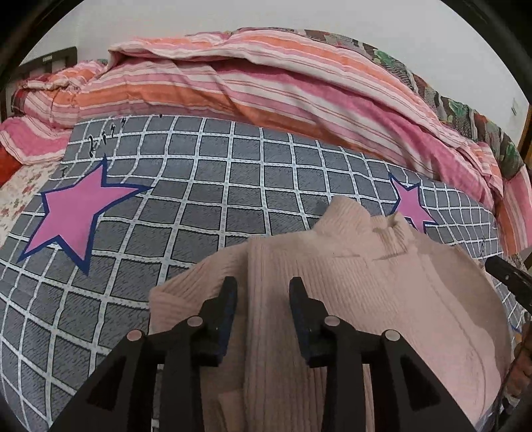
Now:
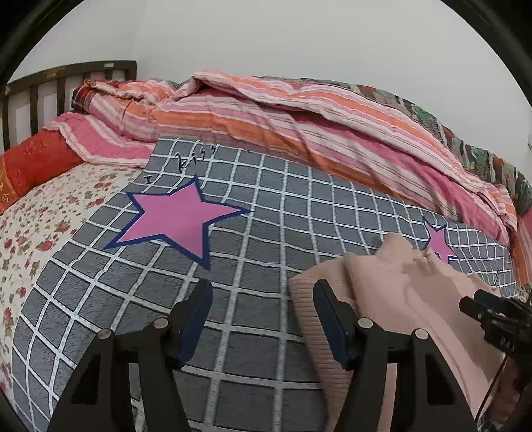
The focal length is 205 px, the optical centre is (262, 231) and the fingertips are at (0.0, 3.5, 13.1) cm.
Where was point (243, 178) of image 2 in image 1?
[151, 148]
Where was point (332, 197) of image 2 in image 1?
[261, 154]
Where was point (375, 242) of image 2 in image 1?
[320, 209]
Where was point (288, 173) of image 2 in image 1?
[203, 132]
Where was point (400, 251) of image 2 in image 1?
[352, 221]
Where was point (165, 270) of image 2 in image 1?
[52, 279]
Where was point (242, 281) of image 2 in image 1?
[114, 286]
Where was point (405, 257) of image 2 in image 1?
[360, 230]
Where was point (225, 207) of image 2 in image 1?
[122, 189]
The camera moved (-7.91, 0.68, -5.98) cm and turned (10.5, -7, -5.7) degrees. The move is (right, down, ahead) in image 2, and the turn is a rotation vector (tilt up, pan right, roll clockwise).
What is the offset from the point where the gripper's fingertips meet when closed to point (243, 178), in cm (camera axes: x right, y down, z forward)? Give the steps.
Same point in image 1: (151, 148)
Lens distortion: too large to triangulate
Estimated depth ≈ 32.3 cm
Right of the camera ≈ -3.2 cm
Down from the camera ≈ -8.6 cm
Offset = (right, down, depth) - fingertips = (-3.2, -8.6, 32.3) - (0.0, 3.5, 13.1) = (-3.2, -12.1, 19.2) cm
Between the fingers? no
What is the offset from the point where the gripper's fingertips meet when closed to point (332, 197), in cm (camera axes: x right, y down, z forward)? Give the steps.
Same point in image 1: (261, 154)
Lens distortion: too large to triangulate
Estimated depth ≈ 32.8 cm
Right of the camera ≈ 11.8 cm
Down from the camera ≈ -5.8 cm
Offset = (right, down, depth) - fingertips = (11.8, -5.8, 32.8) - (0.0, 3.5, 13.1) = (11.8, -9.3, 19.7) cm
Between the fingers? no
